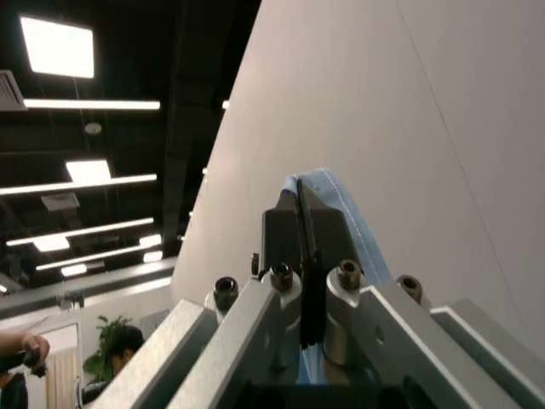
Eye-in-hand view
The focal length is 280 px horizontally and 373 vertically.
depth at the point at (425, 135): 64.9cm
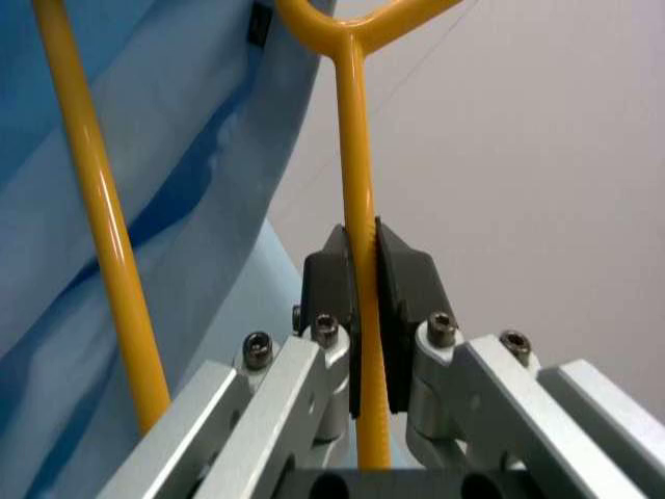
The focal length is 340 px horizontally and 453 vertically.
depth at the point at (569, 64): 61.4cm
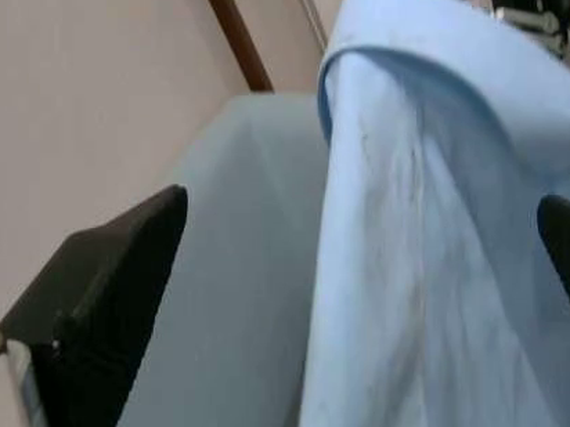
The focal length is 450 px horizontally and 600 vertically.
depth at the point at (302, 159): 96.4cm
